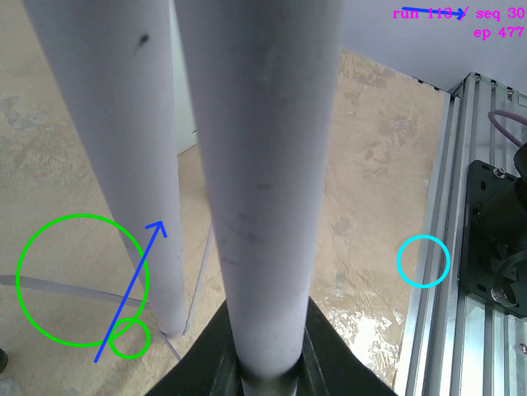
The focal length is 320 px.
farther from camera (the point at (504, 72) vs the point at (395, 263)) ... The point at (504, 72)
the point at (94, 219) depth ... 29.7 cm
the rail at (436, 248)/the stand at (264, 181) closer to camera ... The stand
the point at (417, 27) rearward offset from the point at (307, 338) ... 46.3 cm
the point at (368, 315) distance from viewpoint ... 29.9 cm
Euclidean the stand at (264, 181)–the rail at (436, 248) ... 37.3 cm
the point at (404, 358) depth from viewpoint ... 28.5 cm
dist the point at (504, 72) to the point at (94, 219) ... 65.6 cm
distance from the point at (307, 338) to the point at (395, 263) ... 30.0 cm
